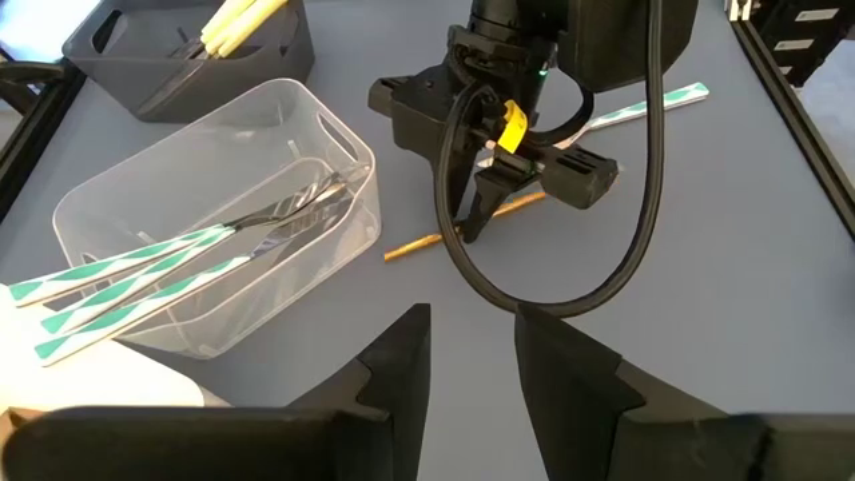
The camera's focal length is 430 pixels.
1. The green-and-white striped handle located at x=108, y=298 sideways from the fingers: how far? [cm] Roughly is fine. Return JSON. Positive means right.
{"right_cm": -20}
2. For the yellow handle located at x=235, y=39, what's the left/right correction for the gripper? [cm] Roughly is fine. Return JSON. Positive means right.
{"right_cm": -19}
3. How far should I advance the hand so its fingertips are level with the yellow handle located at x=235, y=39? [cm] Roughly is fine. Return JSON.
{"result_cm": 35}
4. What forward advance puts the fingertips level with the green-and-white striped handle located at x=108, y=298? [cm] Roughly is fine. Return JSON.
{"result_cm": 12}
